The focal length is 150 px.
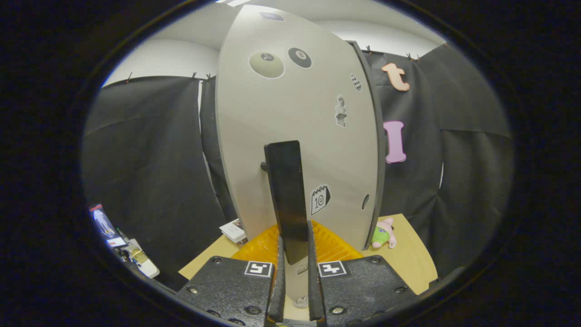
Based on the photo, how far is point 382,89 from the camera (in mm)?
234
